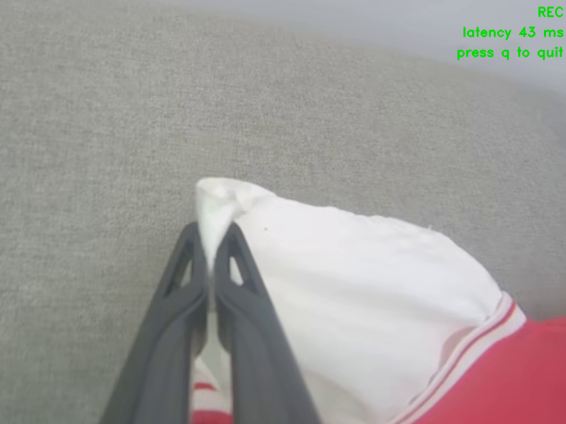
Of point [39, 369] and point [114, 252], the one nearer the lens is point [39, 369].
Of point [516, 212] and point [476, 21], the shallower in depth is point [516, 212].
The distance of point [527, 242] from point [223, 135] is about 22cm.
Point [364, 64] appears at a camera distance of 34cm.
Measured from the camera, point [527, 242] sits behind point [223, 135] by 6cm.
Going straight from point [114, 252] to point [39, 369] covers 6cm.
